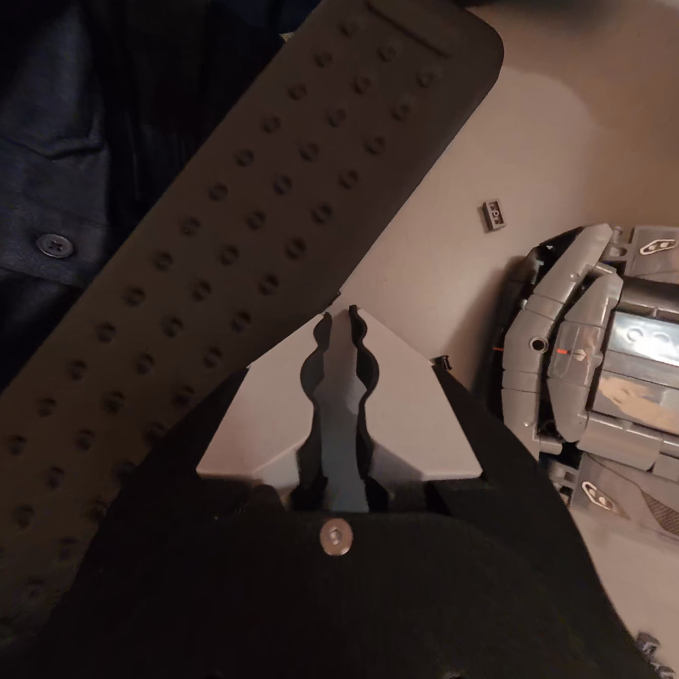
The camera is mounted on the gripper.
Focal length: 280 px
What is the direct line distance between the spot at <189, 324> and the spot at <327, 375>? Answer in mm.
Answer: 73
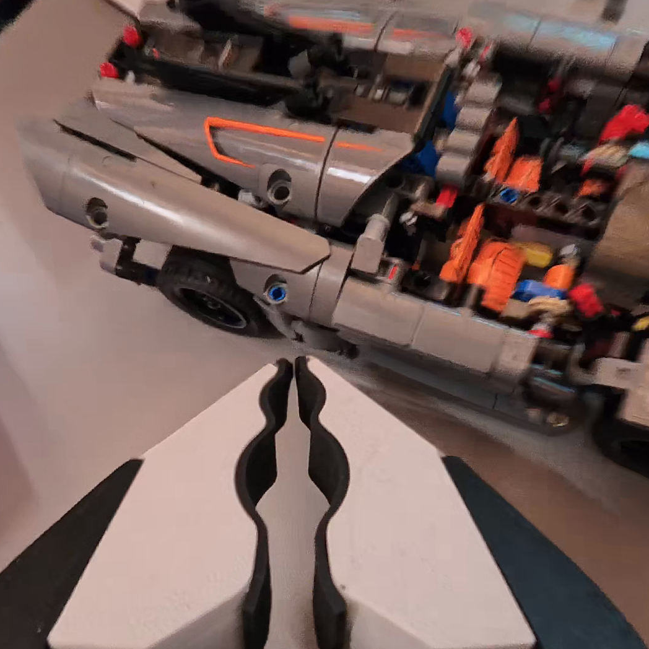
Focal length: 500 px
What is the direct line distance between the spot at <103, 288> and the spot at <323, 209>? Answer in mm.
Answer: 127
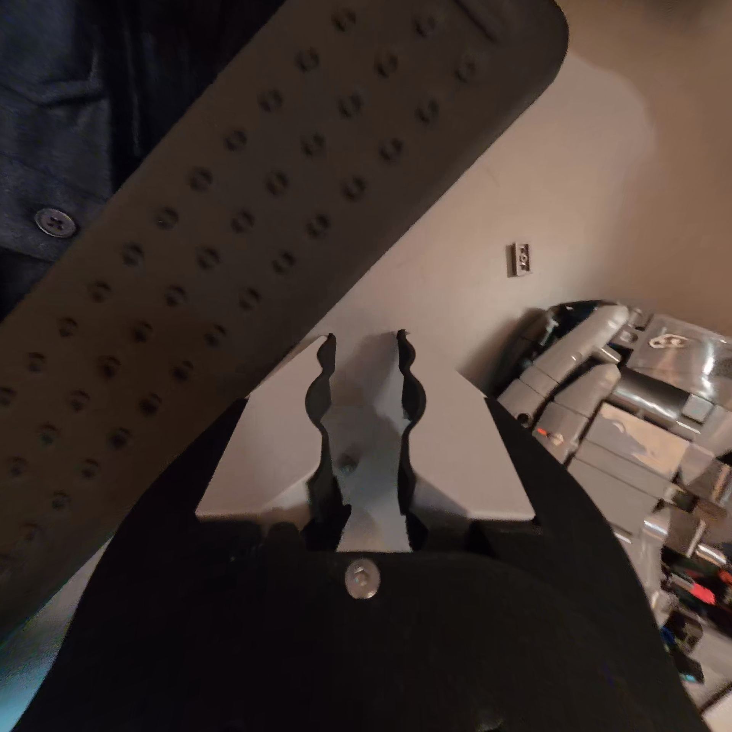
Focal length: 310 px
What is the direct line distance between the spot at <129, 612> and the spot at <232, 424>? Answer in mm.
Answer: 42
